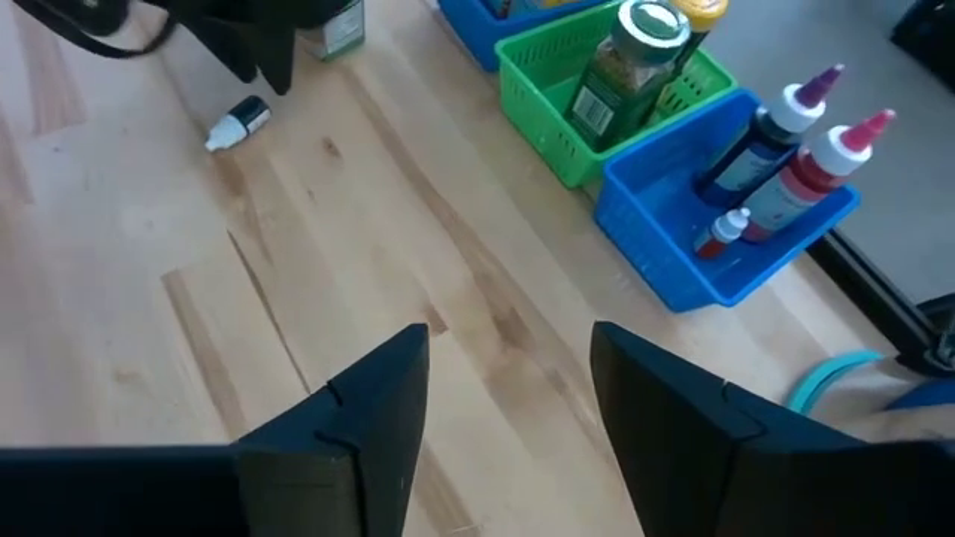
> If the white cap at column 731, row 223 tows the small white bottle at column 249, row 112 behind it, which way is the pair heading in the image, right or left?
Right
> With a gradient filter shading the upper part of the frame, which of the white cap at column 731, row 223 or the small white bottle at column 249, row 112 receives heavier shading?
The small white bottle
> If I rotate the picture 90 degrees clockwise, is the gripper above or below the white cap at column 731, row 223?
Above
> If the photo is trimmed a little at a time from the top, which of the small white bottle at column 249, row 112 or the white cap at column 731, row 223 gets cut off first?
The small white bottle
